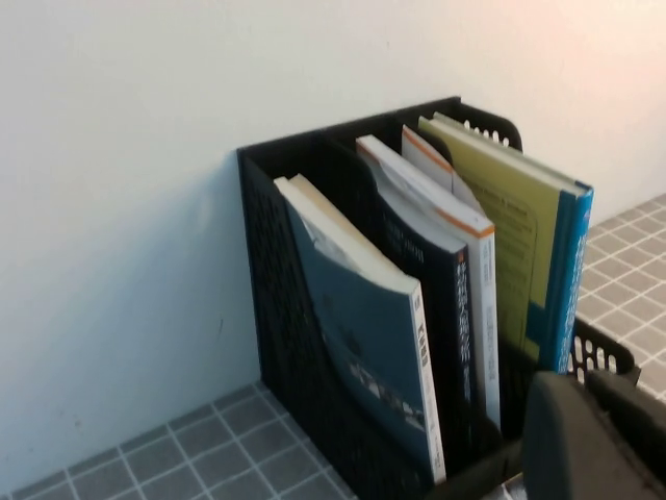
Of the pair the spot at (x=164, y=148) and the spot at (x=130, y=398), the one farther out is the spot at (x=130, y=398).
Of the pair the spot at (x=596, y=63) and the spot at (x=346, y=138), the one farther out is the spot at (x=596, y=63).
Of the pair the spot at (x=244, y=331) and the spot at (x=43, y=355), the one farther out is the spot at (x=244, y=331).
From the look of it, the spot at (x=518, y=367) is 57.9 cm from the camera.
Taking depth into account, the spot at (x=130, y=398) and the spot at (x=346, y=138) are 32.6 cm apart.
